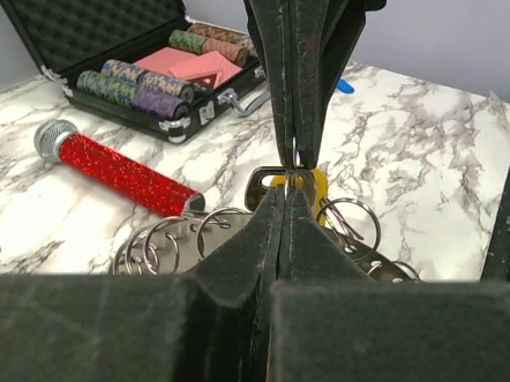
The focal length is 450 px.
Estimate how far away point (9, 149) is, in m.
0.558
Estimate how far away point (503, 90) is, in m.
0.779
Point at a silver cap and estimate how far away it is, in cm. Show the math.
Location: (53, 132)
Opposite edges: (41, 156), (63, 120)
Span in pixels = sqrt((63 - 41)^2 + (156 - 120)^2) = 42 px
True span: about 4.8 cm
Depth = focal length * true span / span in pixels = 450 * 4.8 / 42 = 51.4 cm
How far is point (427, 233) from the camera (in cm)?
48.3
